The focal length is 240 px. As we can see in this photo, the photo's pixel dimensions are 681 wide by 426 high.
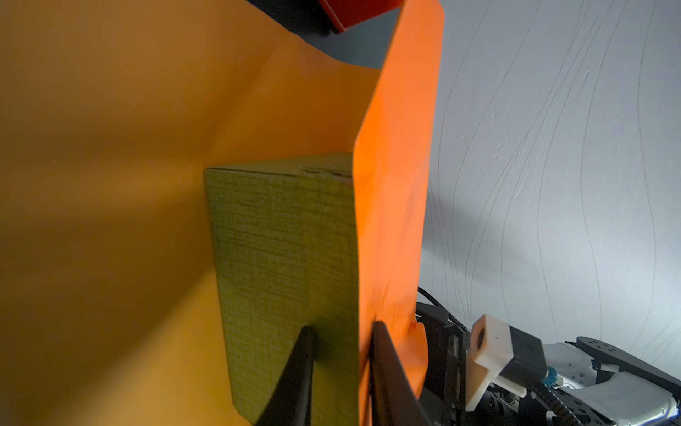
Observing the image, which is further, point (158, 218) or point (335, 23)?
point (335, 23)

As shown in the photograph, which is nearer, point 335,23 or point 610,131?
point 335,23

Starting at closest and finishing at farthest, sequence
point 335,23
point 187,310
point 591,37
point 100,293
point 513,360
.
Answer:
1. point 100,293
2. point 187,310
3. point 335,23
4. point 513,360
5. point 591,37

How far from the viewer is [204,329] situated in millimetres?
103

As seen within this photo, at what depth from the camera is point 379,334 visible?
7.4 centimetres

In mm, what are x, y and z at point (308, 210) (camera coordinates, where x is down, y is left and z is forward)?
(1, 9, 71)

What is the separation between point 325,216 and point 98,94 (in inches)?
2.71

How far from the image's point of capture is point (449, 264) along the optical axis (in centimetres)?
69.1

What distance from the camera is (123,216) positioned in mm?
73

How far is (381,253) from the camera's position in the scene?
8.4 centimetres

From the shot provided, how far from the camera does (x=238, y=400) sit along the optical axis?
120mm

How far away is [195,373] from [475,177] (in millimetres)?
658

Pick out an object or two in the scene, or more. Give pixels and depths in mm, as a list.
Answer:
- gift box (284,265): 84 mm

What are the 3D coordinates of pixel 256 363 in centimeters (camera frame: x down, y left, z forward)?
(6.5, 3.6, 10.5)

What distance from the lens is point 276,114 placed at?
0.123 metres

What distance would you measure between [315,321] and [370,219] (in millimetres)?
37

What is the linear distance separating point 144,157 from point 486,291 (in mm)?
804

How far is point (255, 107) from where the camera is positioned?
0.111 m
